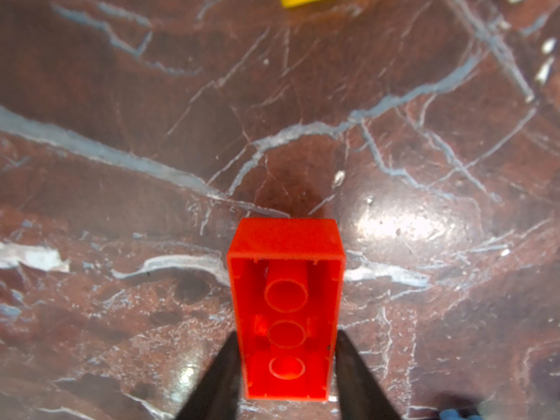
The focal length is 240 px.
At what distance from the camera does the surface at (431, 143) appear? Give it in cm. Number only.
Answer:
7.2
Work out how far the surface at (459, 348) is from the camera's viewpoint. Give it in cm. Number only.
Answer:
11.0
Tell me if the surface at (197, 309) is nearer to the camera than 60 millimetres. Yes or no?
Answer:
no
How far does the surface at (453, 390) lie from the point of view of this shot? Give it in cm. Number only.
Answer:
12.5
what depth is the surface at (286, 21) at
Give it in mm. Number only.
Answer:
61
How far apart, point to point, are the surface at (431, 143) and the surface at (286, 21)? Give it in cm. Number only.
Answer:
5.2
